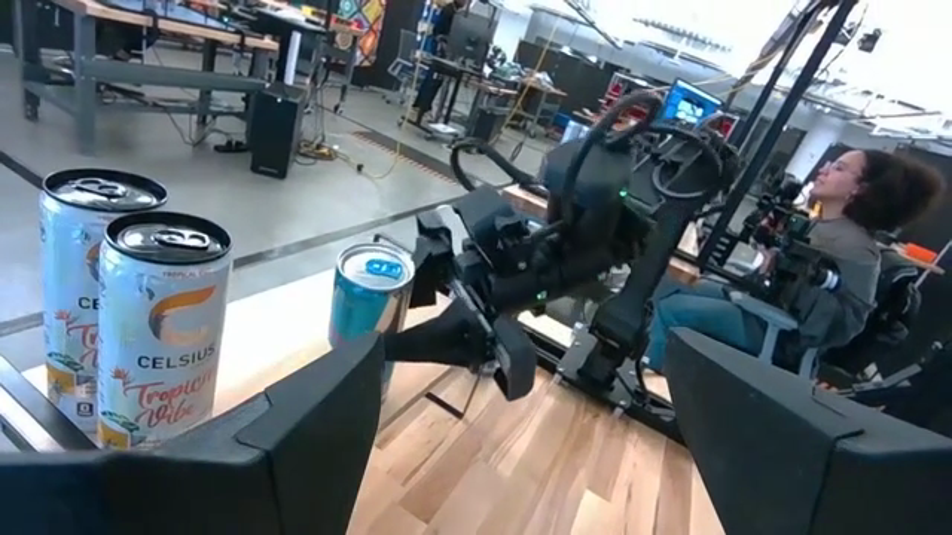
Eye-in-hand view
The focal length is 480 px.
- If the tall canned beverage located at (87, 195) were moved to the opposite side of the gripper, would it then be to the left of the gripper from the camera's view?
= no
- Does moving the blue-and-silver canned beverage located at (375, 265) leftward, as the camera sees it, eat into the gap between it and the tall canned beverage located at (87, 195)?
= yes
